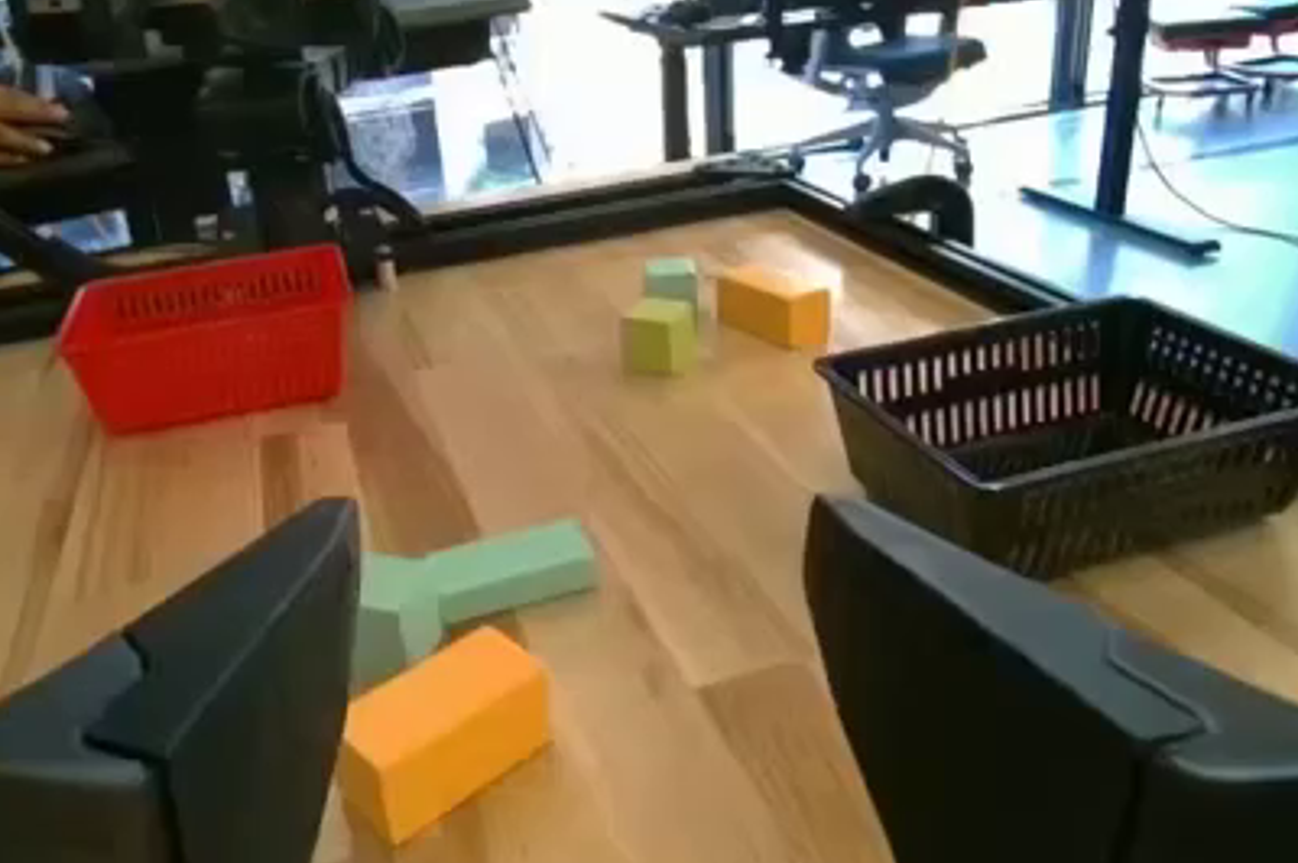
Prompt: A puck slides from the black bin seen at column 1072, row 390 horizontally toward the left border of the image. Will it go over the image's central vertical line?
Response: yes

Prompt: If you could just squeeze the black bin seen at column 1072, row 390 through an opening, would the orange block seen at column 452, row 718 make it through that same opening?
Response: yes

